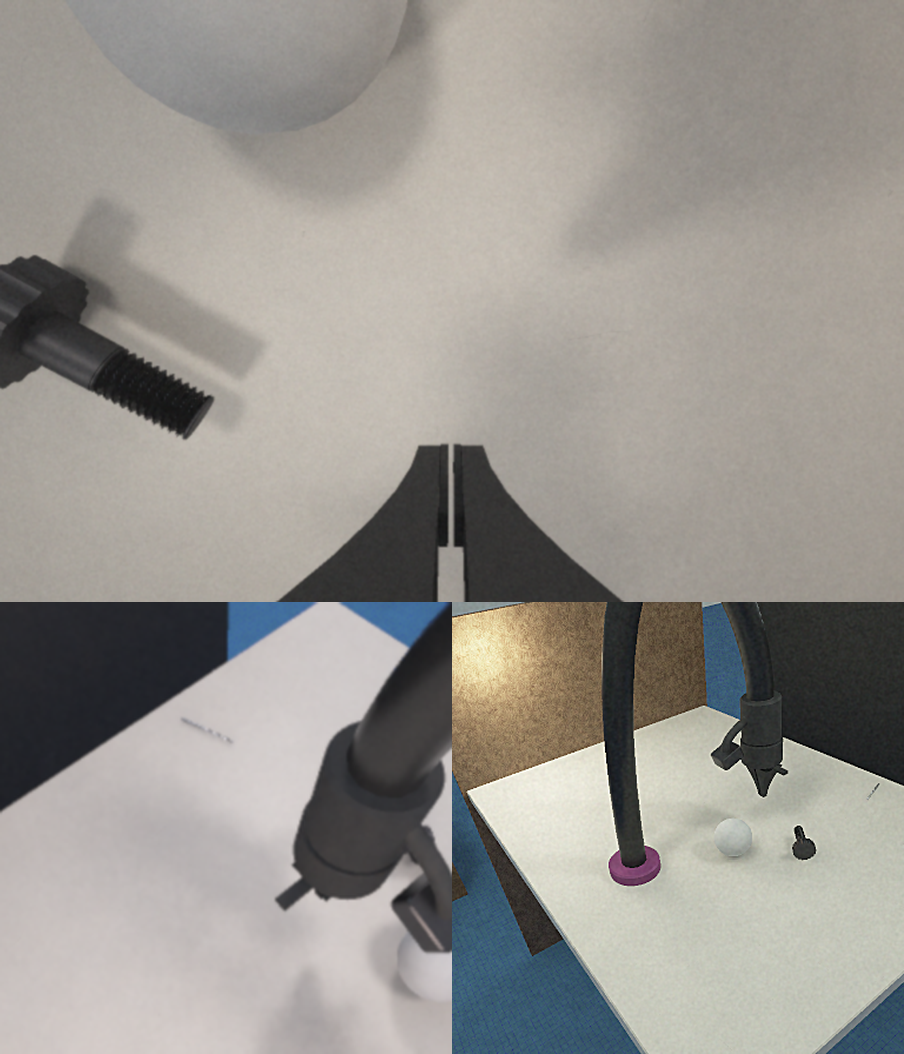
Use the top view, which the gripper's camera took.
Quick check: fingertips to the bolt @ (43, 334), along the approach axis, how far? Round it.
Looks like 4cm.
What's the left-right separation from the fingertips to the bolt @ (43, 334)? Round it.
12cm to the left, roughly.
